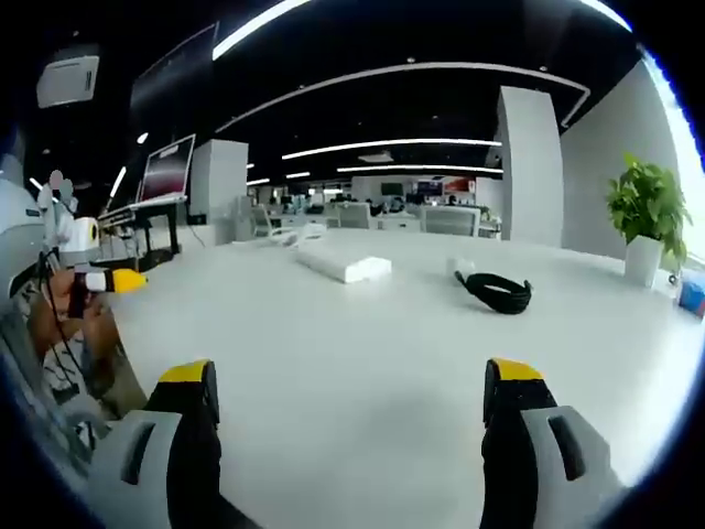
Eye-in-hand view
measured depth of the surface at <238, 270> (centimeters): 43
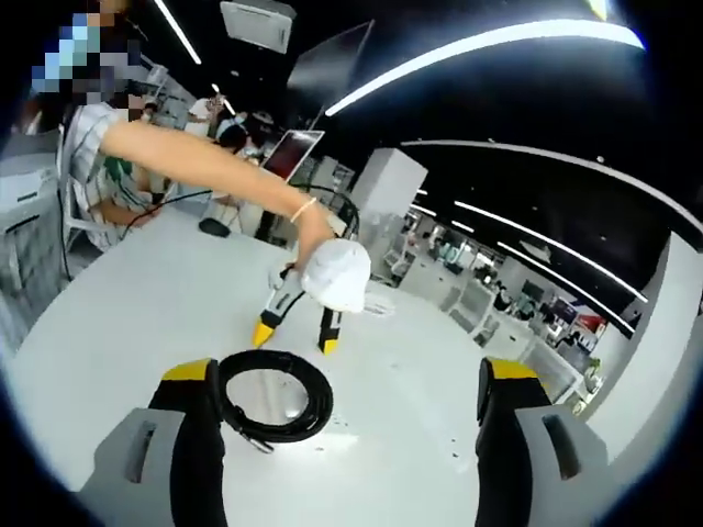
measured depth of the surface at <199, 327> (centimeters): 28
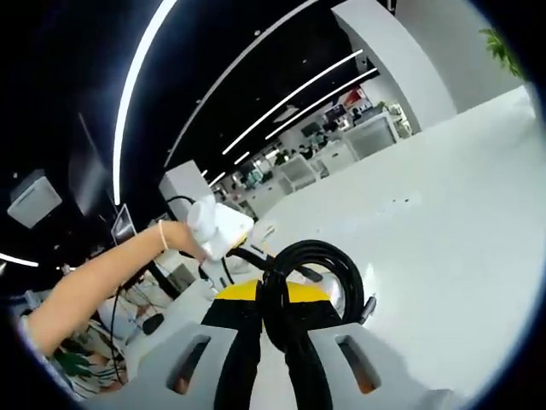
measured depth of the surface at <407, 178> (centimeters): 38
